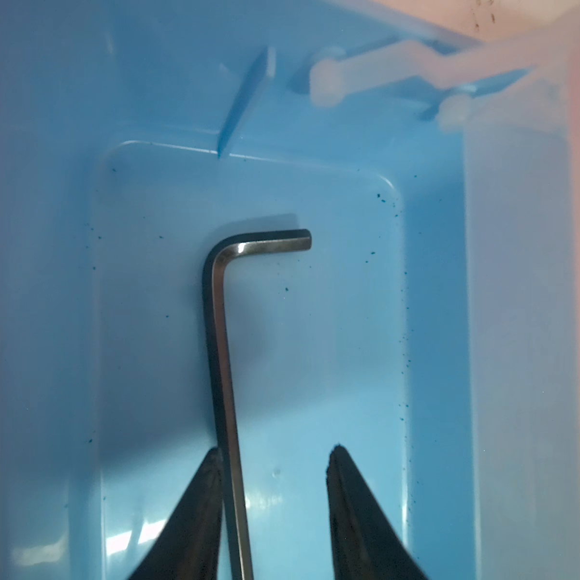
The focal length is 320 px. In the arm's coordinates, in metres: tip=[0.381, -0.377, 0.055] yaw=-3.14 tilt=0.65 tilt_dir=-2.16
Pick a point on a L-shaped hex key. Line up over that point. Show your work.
L-shaped hex key: at (224, 351)
Where the gripper would land: (233, 429)
Error right in the picture ≈ -0.004 m
Error up in the picture ≈ 0.028 m
Picture right, in the arm's axes = (cos(yaw), sin(yaw)) = (cos(-3.14), sin(-3.14)) = (-1.000, -0.002)
Picture up, in the arm's axes = (-sin(yaw), cos(yaw)) = (0.002, -1.000)
Move = error right · picture right + error up · picture up = -0.004 · (-1.000, -0.002) + 0.028 · (0.002, -1.000) = (0.004, -0.028) m
Target = tip + move = (0.381, -0.377) + (0.004, -0.028) = (0.385, -0.405) m
Length of the move = √(0.004² + (-0.028)²) = 0.028 m
Lined up already (within 0.02 m)? 0.028 ≥ 0.02, so no
